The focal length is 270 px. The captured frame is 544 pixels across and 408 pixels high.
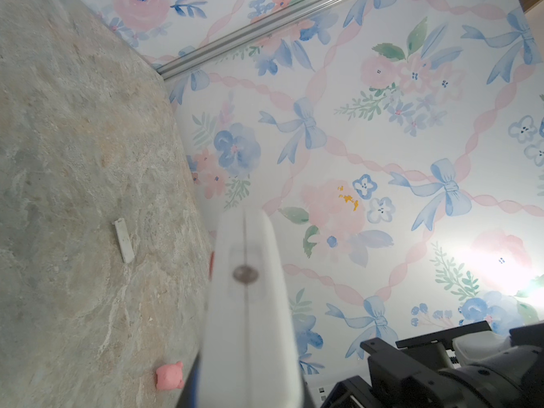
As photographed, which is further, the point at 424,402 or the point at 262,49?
the point at 262,49

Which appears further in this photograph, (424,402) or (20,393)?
(20,393)

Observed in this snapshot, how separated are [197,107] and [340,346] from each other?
780 mm

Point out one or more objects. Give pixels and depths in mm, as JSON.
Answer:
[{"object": "floral wallpaper", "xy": [504, 275], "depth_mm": 774}]

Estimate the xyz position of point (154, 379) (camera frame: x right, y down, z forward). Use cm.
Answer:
(-16.6, 23.0, 37.4)

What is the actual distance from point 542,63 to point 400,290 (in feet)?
2.063

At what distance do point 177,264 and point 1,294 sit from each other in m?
0.331

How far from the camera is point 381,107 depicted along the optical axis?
778 millimetres

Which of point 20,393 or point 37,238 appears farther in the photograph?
point 37,238

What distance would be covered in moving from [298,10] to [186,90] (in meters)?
0.386

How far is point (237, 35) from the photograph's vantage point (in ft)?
2.502

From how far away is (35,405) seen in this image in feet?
0.704

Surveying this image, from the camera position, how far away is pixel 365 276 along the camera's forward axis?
798 mm

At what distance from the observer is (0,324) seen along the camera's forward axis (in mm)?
202

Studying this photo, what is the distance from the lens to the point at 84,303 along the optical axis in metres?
0.291

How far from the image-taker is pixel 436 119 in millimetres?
767

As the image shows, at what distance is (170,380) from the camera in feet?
1.234

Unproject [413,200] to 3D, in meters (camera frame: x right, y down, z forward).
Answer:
(0.371, -0.009, 0.777)
